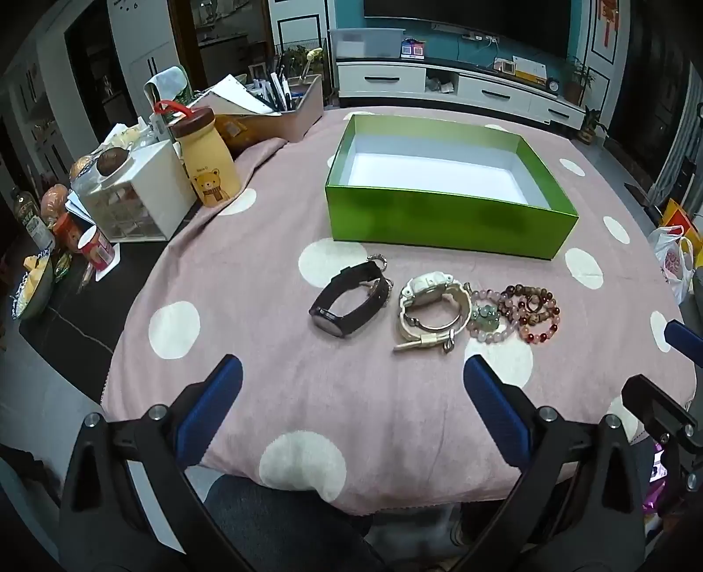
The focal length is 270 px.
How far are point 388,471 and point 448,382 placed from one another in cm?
8.8

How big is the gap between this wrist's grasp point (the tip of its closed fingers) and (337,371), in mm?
94

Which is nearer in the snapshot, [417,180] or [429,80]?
[417,180]

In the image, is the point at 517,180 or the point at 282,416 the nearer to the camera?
the point at 282,416

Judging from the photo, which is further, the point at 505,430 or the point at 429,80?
the point at 429,80

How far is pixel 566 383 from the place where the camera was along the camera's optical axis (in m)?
0.184

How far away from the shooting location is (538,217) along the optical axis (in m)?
0.224

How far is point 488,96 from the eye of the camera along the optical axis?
4.686ft

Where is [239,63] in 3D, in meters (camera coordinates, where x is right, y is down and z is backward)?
(-1.491, -2.860, -2.490)

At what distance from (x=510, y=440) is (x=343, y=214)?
0.792 feet

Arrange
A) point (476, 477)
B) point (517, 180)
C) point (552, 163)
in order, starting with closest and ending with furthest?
point (476, 477) < point (517, 180) < point (552, 163)

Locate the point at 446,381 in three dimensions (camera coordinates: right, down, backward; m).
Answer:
(0.079, 0.085, -0.203)

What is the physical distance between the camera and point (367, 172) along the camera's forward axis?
0.377m

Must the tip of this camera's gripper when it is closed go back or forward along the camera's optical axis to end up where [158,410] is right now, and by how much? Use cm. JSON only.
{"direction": "back", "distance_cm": 6.9}

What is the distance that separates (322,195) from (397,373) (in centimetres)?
24.9

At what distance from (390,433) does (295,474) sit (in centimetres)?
8.1

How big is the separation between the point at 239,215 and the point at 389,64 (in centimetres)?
173.2

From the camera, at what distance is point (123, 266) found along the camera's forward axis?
0.307 m

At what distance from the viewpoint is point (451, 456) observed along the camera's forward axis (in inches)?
6.52

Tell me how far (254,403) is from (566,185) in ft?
1.936

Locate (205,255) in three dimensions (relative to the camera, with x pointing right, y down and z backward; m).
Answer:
(-0.181, -0.029, -0.298)

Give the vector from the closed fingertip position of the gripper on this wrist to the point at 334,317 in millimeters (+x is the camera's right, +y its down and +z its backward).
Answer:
(-13, -5, -80)

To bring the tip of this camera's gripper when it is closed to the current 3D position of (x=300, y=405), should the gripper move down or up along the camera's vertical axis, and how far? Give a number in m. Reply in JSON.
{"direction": "down", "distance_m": 0.066}

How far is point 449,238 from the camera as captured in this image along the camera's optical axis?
0.893ft

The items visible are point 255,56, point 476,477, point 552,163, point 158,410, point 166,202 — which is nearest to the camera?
point 158,410

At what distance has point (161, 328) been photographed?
0.781 feet

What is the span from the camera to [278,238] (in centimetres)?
30.8
